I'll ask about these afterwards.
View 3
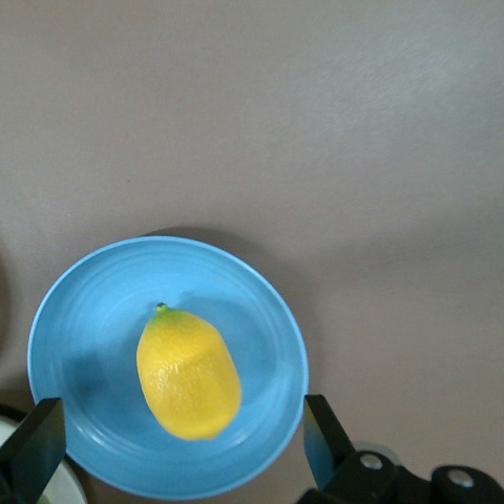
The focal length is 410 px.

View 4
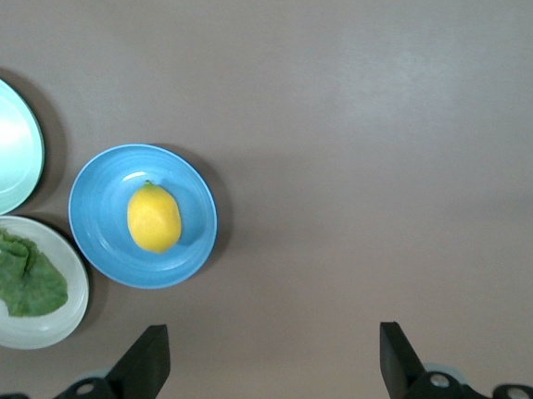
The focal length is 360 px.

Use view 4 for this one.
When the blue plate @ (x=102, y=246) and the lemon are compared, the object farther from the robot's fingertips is the blue plate.
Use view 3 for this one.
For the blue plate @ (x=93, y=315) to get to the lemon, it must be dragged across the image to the right.
